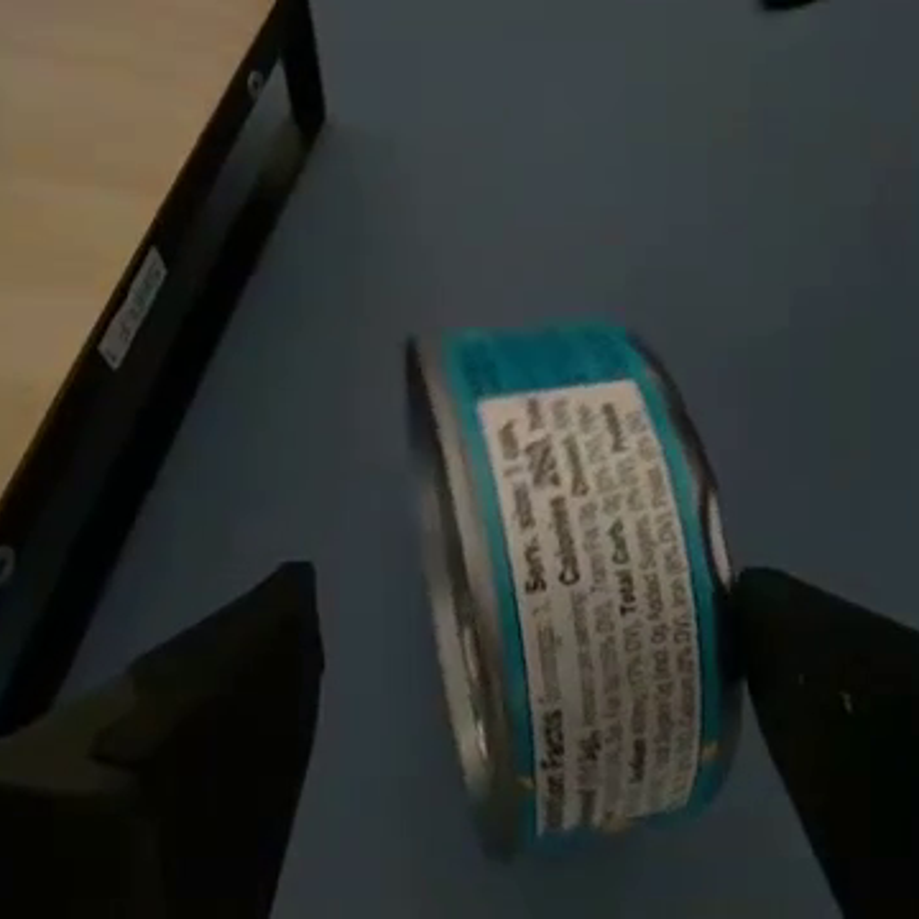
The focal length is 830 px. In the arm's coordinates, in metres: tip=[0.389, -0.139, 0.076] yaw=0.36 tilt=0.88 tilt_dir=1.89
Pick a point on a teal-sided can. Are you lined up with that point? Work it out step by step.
Teal-sided can: pixel (578, 601)
Going straight down, the gripper lands at: (543, 611)
Gap right in the picture ≈ 0.003 m
Gap up in the picture ≈ -0.002 m
Picture right, in the arm's axes = (cos(yaw), sin(yaw)) = (cos(0.36), sin(0.36)) = (0.936, 0.352)
Picture up, in the arm's axes = (-sin(yaw), cos(yaw)) = (-0.352, 0.936)
Move = gap right × picture right + gap up × picture up = 0.003 × (0.936, 0.352) + (-0.002) × (-0.352, 0.936) = (0.004, -0.001) m
Target = tip + move = (0.389, -0.139) + (0.004, -0.001) = (0.393, -0.140) m
Length of the move = √(0.004² + (-0.001)²) = 0.004 m
Lined up (within 0.02 m)? 0.004 < 0.02, so yes
